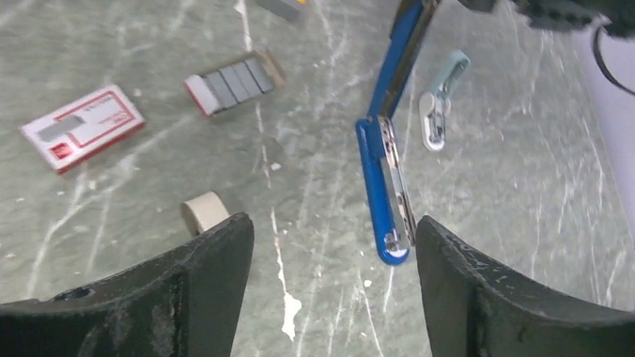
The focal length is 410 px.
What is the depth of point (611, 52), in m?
0.717
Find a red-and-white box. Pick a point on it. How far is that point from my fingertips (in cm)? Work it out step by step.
Where the fingertips would meet: at (332, 220), depth ≈ 14.9 cm
Red-and-white box: at (94, 122), depth ≈ 29.3 cm
Forward = object depth - fingertip depth = 29.3 - 14.9 = 14.4 cm
Right of the fingertips ≈ -18.0 cm
Down from the fingertips ≈ -5.4 cm
Total distance = √(forward² + right² + down²) = √(14.4² + (-18.0)² + (-5.4)²) = 23.7 cm
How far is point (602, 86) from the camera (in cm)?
73.1
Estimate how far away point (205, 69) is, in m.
0.363
